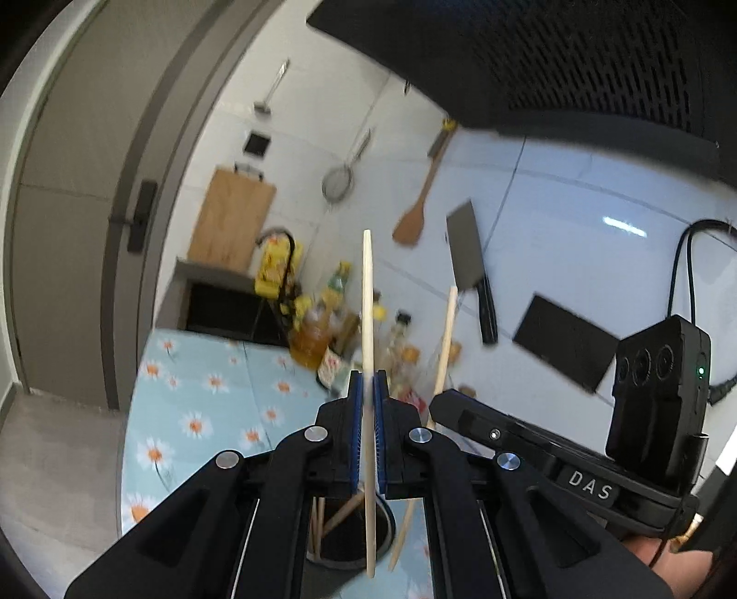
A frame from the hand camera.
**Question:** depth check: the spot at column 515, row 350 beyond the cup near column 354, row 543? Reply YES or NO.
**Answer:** YES.

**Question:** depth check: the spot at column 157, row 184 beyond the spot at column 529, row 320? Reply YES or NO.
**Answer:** YES.

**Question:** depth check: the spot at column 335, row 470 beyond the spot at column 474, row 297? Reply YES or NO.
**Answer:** NO.

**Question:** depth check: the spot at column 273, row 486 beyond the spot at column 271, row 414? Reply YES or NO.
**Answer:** NO.

